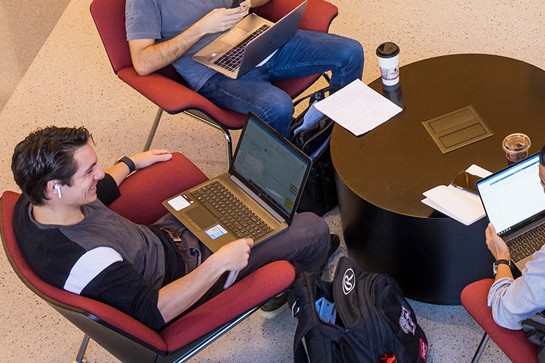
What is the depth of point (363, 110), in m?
2.732
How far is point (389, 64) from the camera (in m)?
2.711
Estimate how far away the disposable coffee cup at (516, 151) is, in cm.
242.0
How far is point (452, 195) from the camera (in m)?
2.289
